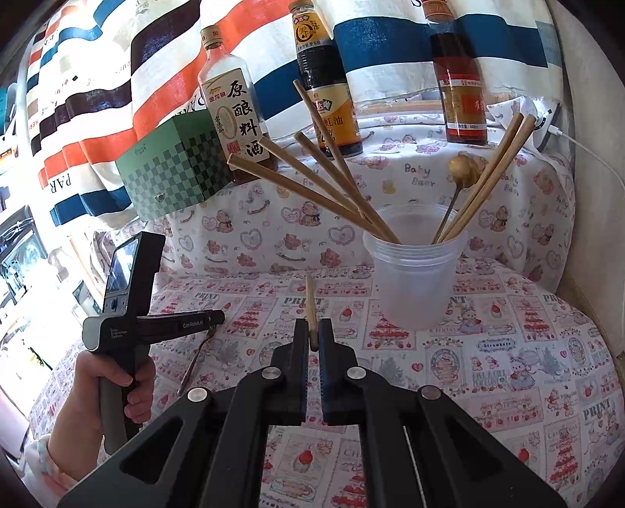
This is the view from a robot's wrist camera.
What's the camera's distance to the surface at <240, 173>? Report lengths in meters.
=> Roughly 0.305 meters from the viewpoint.
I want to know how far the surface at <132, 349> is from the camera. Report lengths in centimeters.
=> Around 14.4 centimeters.
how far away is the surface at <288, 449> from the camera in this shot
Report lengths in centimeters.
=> About 14.9 centimeters.
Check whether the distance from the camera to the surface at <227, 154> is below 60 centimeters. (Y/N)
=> Y
